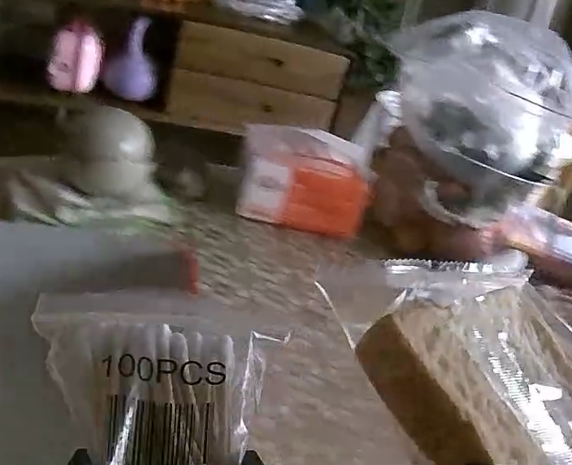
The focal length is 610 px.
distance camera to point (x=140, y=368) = 14.9 cm
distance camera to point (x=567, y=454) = 16.9 cm
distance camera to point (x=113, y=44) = 171.8 cm
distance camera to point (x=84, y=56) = 164.1 cm
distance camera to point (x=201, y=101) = 175.4 cm
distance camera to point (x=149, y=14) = 166.2 cm
